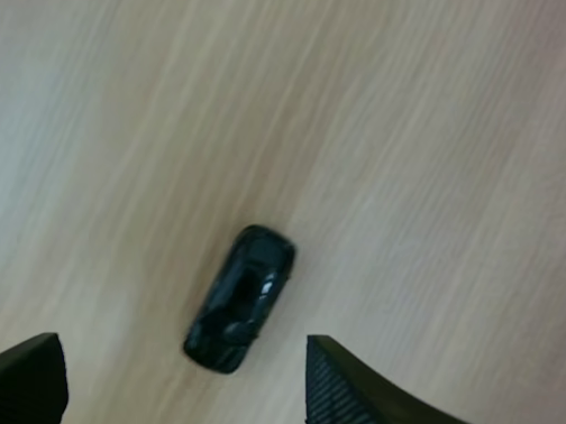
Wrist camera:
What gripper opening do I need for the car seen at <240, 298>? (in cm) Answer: approximately 2.7 cm
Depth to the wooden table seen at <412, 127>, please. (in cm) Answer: approximately 19.9 cm
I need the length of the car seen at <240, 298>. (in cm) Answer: approximately 6.7 cm
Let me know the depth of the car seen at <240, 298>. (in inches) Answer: approximately 7.2 in
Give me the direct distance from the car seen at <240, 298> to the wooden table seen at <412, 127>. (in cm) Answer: approximately 11.1 cm
